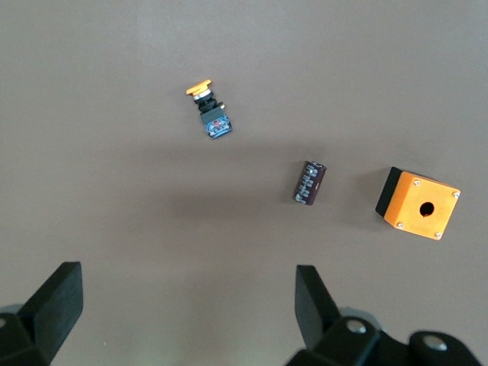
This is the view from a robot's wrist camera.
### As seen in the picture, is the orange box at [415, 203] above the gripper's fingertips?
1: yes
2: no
1

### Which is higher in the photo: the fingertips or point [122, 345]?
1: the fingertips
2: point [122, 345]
1

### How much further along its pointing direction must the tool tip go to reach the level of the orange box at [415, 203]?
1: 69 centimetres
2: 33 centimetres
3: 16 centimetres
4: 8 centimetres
2

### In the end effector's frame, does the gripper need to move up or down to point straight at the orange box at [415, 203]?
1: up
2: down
2

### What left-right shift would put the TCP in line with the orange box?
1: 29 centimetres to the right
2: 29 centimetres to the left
1

